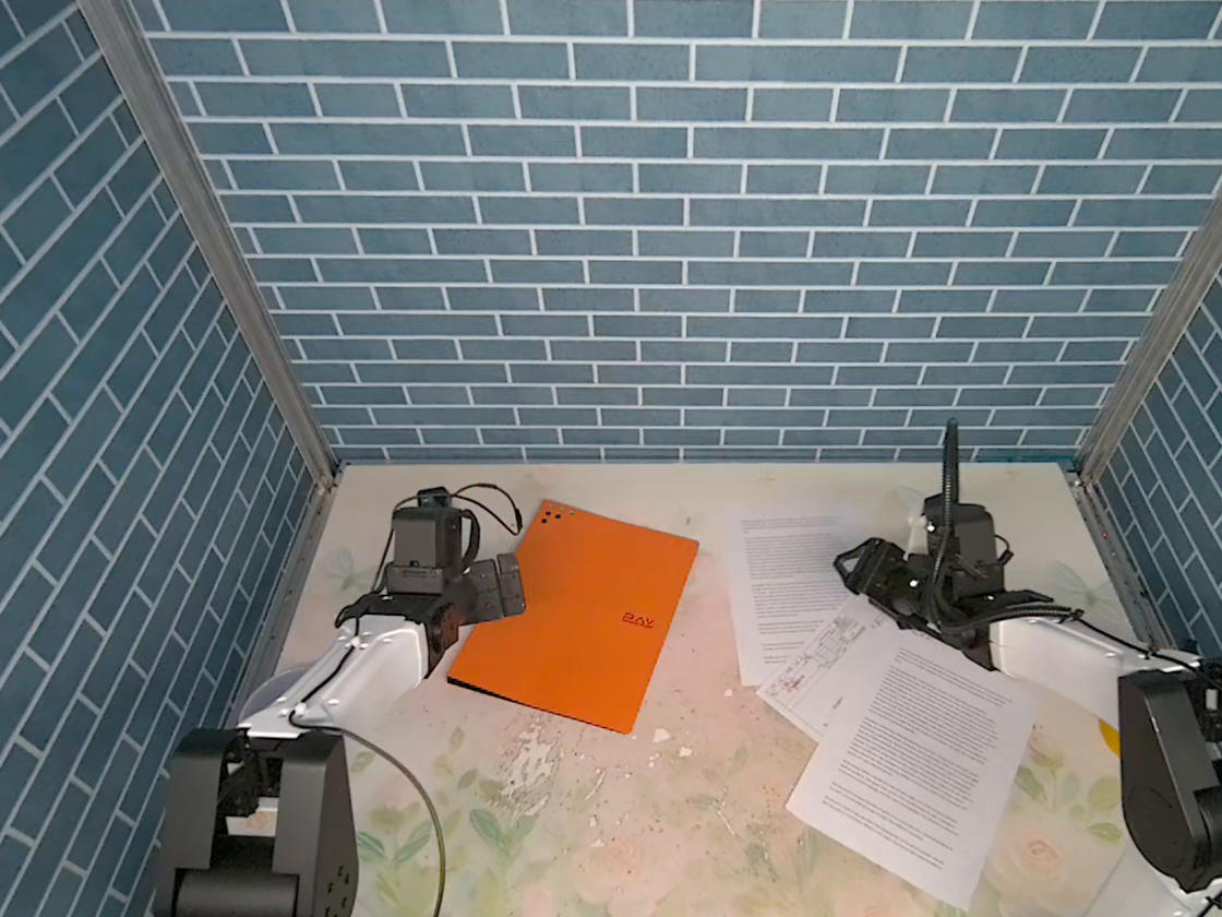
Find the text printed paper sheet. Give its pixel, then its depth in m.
(906, 771), 0.928 m
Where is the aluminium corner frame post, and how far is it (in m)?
(1203, 283), 1.017 m
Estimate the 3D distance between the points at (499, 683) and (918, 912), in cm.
53.5
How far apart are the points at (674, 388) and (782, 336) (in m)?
0.17
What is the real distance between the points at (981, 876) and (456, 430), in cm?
92.9
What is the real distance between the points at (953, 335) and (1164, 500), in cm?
36.9
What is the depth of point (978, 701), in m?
0.99
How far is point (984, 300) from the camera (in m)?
1.06
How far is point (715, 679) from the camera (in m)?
1.01
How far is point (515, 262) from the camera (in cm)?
101.5
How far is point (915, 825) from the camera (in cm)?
88.6
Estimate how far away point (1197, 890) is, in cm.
51.4
